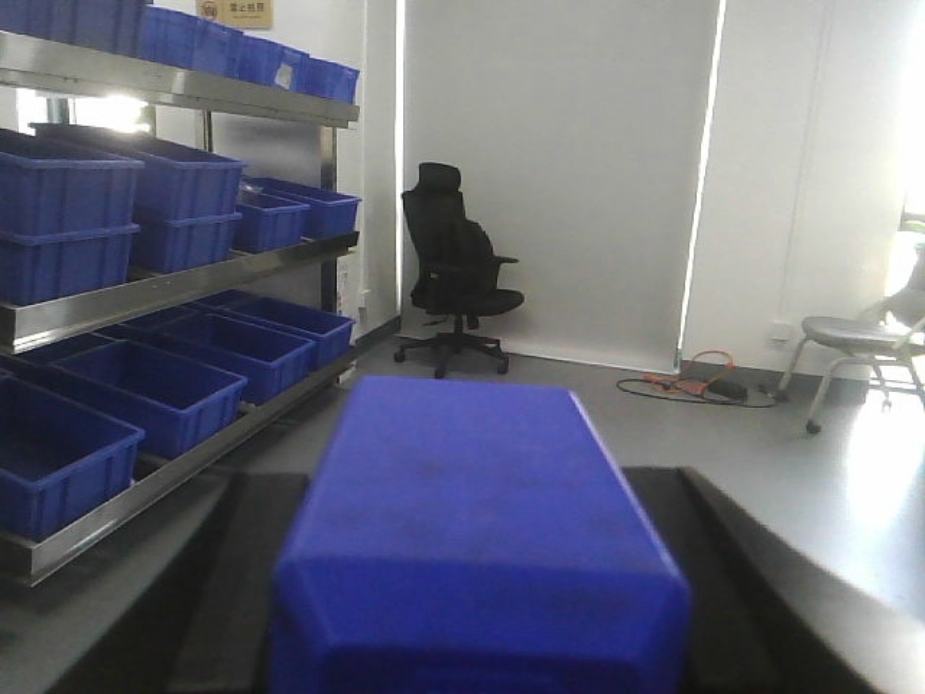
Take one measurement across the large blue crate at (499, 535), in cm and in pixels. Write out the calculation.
True span ~ 3.8 cm
Edges: (289, 535), (656, 535)
Apparent span = 656 - 289 = 367 px
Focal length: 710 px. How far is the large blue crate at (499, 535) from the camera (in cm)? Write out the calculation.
Distance from the camera = focal length * true span / apparent span = 710 * 3.8 / 367 = 7.4 cm
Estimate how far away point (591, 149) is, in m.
3.89
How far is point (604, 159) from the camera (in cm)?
388.5
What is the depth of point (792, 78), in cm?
356.3
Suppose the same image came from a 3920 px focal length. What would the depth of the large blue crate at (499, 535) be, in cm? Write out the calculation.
Distance from the camera = focal length * true span / apparent span = 3920 * 3.8 / 367 = 40.6 cm
